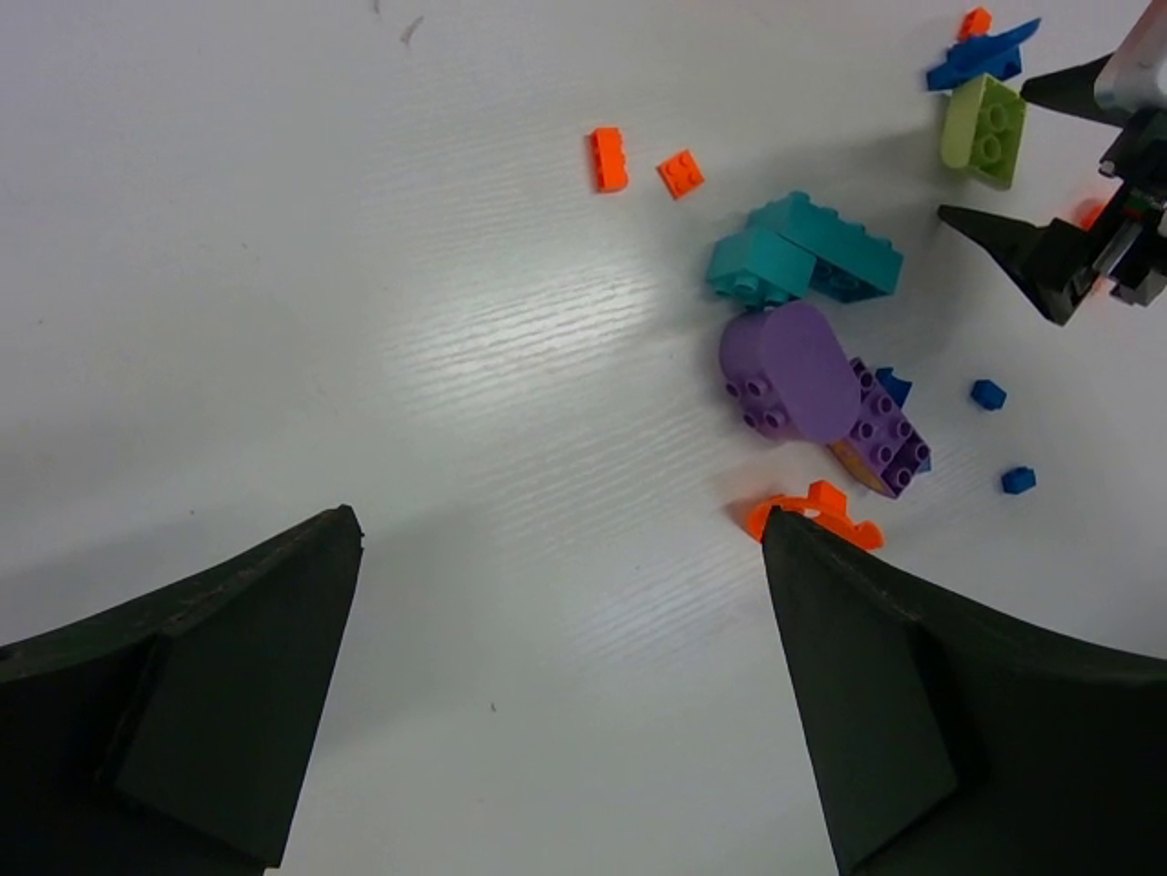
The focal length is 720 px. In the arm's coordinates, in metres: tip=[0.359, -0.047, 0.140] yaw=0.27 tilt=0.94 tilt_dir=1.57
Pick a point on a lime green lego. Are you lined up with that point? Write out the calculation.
Lime green lego: pixel (987, 110)
Going straight down, the gripper lands at: (453, 495)
Gap right in the image ≈ 0.255 m
Gap up in the image ≈ 0.179 m
Image right, in the arm's axes = (cos(yaw), sin(yaw)) = (cos(0.27), sin(0.27)) = (0.964, 0.267)
Image up, in the arm's axes = (-sin(yaw), cos(yaw)) = (-0.267, 0.964)
Move = gap right · image right + gap up · image up = 0.255 · (0.964, 0.267) + 0.179 · (-0.267, 0.964) = (0.198, 0.241) m
Goal = tip + move = (0.359, -0.047) + (0.198, 0.241) = (0.557, 0.194) m
Length of the move = √(0.198² + 0.241²) = 0.312 m
Lined up (within 0.02 m)? 0.312 ≥ 0.02, so no
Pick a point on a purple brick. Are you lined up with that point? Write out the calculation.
Purple brick: pixel (788, 373)
Going straight down, the gripper lands at: (453, 495)
Gap right in the image ≈ 0.133 m
Gap up in the image ≈ 0.047 m
Image right, in the arm's axes = (cos(yaw), sin(yaw)) = (cos(0.27), sin(0.27)) = (0.964, 0.267)
Image up, in the arm's axes = (-sin(yaw), cos(yaw)) = (-0.267, 0.964)
Move = gap right · image right + gap up · image up = 0.133 · (0.964, 0.267) + 0.047 · (-0.267, 0.964) = (0.116, 0.081) m
Goal = tip + move = (0.359, -0.047) + (0.116, 0.081) = (0.475, 0.034) m
Length of the move = √(0.116² + 0.081²) = 0.141 m
Lined up (within 0.02 m)? 0.141 ≥ 0.02, so no
